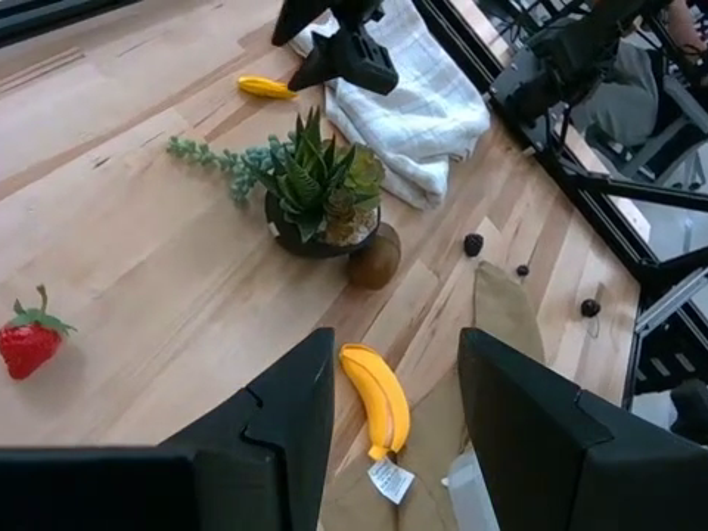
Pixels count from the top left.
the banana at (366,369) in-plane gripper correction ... Left: 7 mm and down: 162 mm
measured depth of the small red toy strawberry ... 279 mm
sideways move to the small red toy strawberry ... Left: 207 mm
